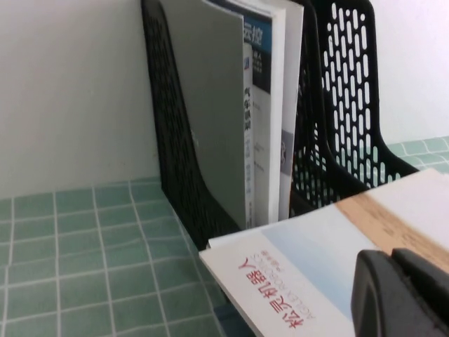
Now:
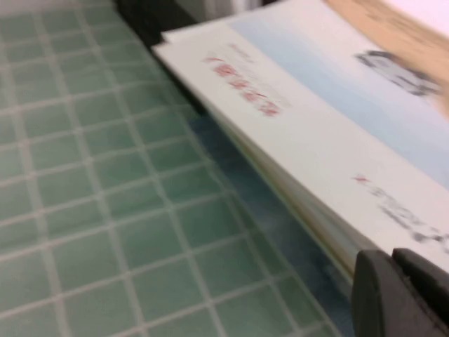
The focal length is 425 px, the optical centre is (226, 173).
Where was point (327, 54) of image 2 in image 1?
[347, 268]
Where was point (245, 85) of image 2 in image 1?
[273, 293]
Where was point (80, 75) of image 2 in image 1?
[122, 247]
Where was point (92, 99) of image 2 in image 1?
[130, 271]
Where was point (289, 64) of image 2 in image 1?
[312, 275]
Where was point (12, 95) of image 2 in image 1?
[60, 262]
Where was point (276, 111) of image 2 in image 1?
[300, 323]
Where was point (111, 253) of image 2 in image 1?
out of view
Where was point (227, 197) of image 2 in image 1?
out of view
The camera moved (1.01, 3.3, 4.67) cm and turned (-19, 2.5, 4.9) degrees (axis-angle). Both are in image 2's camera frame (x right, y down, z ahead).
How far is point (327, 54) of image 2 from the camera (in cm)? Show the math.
In image 1: (347, 268)
Lens distortion: small
Corrected for the turn = (347, 268) rotated by (19, -2.5, -4.9) degrees = (327, 116)
Disparity in y = 116 - 54 = 62 px
Pixels from centre = 116 - 173 = -57 px
Depth = (focal length × move down - pixels from centre × move ahead) / disparity = (425 × 3.3 - (-57) × 4.67) / 62 = (1402.5 - (-266.19)) / 62 = 1668.69 / 62 = 26.9 cm
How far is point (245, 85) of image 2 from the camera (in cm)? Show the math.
In image 1: (273, 293)
Lens distortion: small
Corrected for the turn = (273, 293) rotated by (19, -2.5, -4.9) degrees = (257, 145)
Disparity in y = 145 - 85 = 60 px
Pixels from centre = 145 - 173 = -28 px
Depth = (focal length × move down - pixels from centre × move ahead) / disparity = (425 × 3.3 - (-28) × 4.67) / 60 = (1402.5 - (-130.76)) / 60 = 1533.26 / 60 = 25.6 cm
